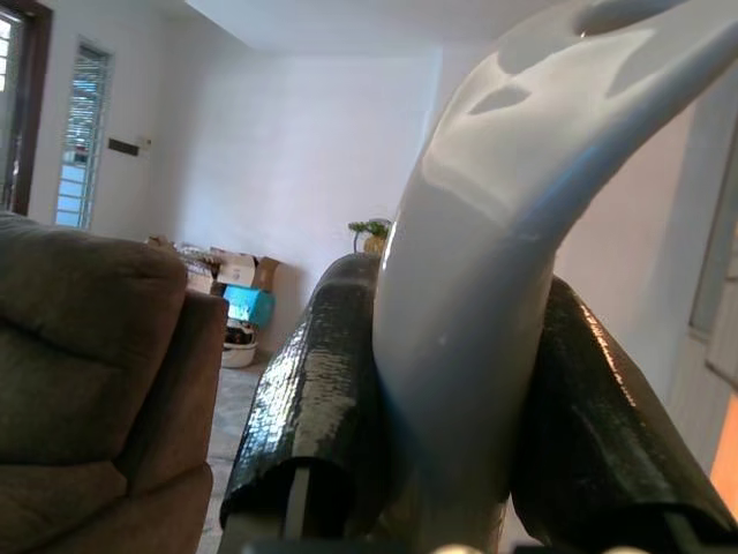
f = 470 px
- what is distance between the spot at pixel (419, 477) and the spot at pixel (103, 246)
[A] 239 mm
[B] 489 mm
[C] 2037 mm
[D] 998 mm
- [D]
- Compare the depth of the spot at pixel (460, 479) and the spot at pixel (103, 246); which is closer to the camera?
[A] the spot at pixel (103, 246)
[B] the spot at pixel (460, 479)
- [B]
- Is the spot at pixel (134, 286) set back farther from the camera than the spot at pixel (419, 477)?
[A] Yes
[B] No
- [A]
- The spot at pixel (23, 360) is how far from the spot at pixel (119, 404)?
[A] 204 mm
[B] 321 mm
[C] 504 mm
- [A]
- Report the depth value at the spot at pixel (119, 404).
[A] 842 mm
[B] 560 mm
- [A]
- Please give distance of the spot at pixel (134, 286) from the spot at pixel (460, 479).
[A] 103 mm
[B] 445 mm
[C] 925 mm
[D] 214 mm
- [C]
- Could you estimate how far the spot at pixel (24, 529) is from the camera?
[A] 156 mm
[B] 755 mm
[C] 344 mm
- [B]
